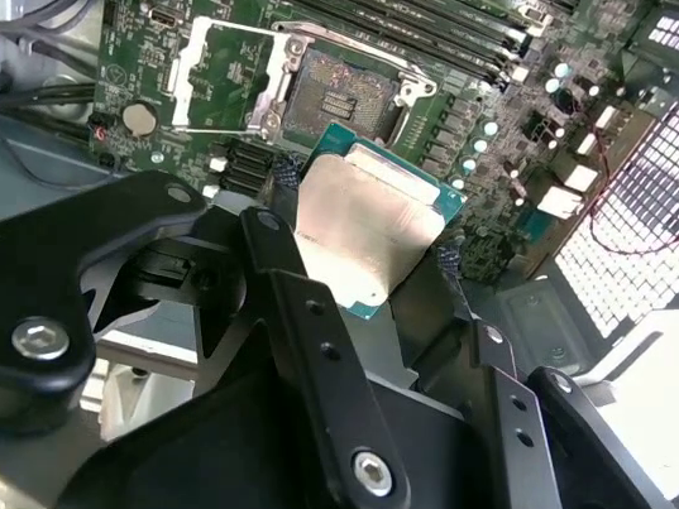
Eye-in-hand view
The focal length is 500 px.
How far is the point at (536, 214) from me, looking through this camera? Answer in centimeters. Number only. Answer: 34.8
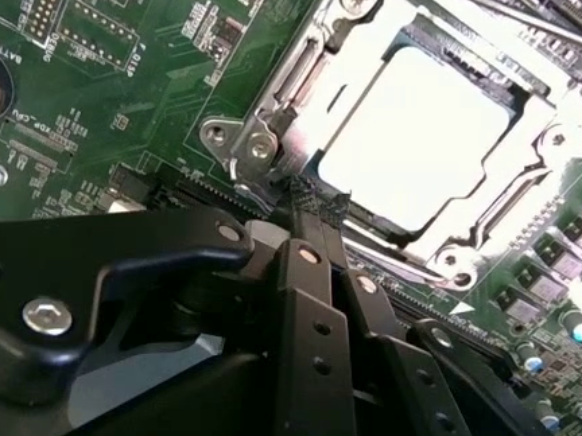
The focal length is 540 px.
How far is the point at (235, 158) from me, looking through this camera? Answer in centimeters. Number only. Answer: 15.5
